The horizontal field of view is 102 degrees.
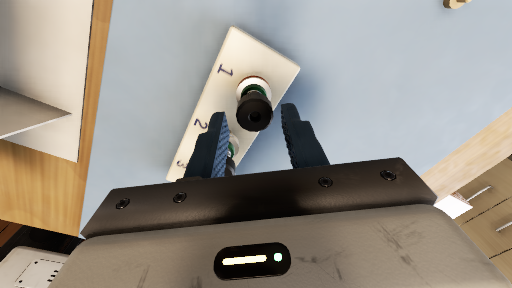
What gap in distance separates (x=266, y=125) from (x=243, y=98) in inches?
1.10

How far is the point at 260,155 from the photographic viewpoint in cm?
30.2

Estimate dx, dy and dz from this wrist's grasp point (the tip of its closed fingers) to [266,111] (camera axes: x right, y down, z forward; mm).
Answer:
(9, -6, -1)

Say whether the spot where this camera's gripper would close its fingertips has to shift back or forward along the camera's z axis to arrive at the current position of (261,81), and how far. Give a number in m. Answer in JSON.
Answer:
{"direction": "forward", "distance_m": 0.030}

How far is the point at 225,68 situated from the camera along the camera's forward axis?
212 mm

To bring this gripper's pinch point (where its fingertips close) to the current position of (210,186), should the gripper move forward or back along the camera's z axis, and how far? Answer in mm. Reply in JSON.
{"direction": "back", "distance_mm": 87}

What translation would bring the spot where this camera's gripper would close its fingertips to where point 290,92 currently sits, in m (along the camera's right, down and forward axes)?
(0.042, -0.042, 0.087)

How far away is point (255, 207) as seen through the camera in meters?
0.066

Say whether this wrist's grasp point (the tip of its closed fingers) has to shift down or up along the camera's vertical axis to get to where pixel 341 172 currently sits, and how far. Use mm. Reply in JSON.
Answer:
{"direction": "down", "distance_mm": 29}

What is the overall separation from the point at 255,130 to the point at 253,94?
1.13 inches

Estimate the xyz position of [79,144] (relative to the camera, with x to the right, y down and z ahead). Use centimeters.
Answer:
(-24.7, 0.1, 29.3)

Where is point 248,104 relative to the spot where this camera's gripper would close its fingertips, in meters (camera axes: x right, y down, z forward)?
(-0.004, -0.010, -0.005)

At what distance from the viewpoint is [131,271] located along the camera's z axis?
0.053 metres

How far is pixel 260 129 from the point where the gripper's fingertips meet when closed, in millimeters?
12

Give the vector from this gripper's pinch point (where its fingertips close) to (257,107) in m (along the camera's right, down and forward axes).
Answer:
(0.002, -0.008, -0.003)

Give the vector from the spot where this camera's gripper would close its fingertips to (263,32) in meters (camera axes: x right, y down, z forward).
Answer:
(0.009, -0.094, 0.050)

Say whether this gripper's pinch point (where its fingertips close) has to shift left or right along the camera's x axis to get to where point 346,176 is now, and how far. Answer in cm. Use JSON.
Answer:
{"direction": "right", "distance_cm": 3.2}

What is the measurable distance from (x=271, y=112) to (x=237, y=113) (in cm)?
2.7

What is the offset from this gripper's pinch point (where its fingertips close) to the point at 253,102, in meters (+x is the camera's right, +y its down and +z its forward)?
(-0.001, -0.012, -0.005)

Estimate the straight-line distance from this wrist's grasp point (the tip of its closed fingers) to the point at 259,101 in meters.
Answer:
0.014
